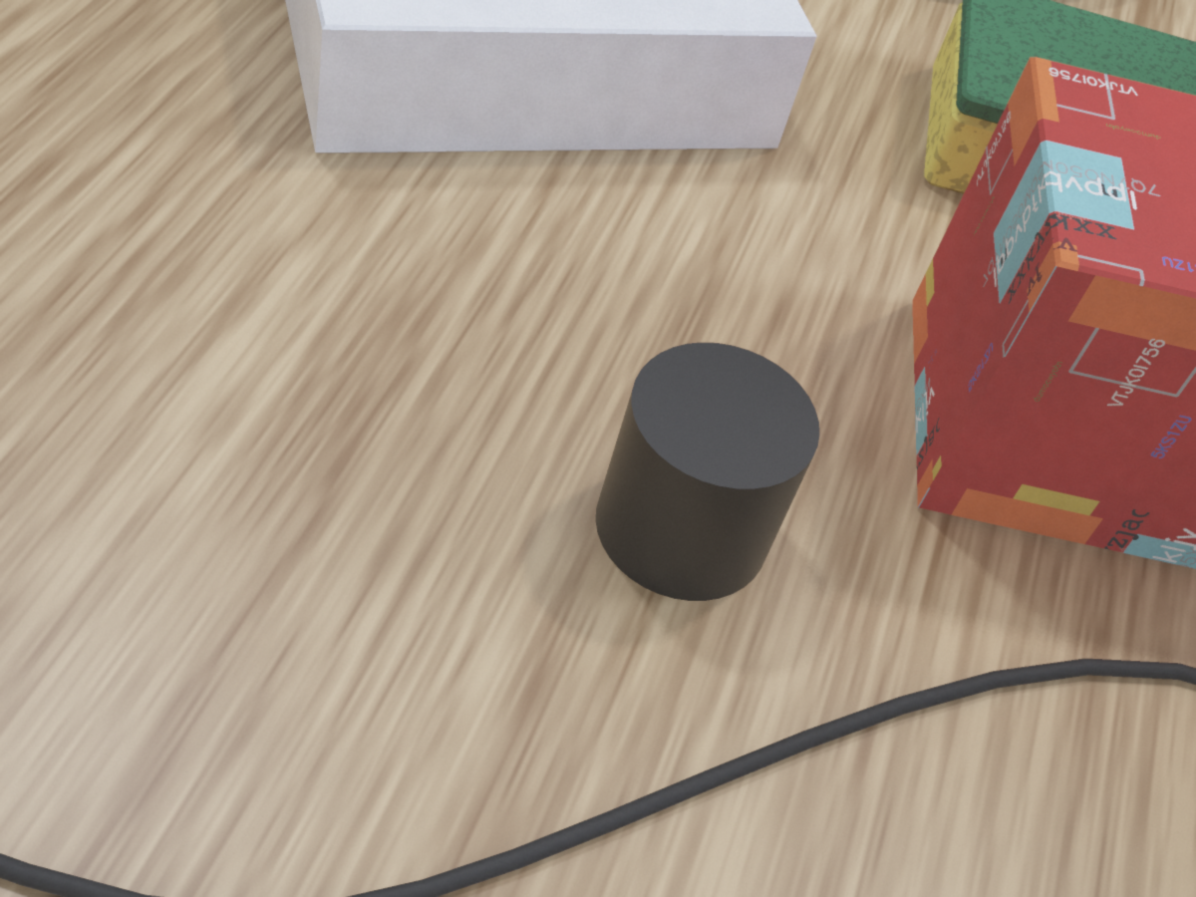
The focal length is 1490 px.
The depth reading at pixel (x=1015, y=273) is 12 inches.
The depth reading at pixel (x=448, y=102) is 14 inches.
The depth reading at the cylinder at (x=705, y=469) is 11 inches.
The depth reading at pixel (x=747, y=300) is 14 inches.
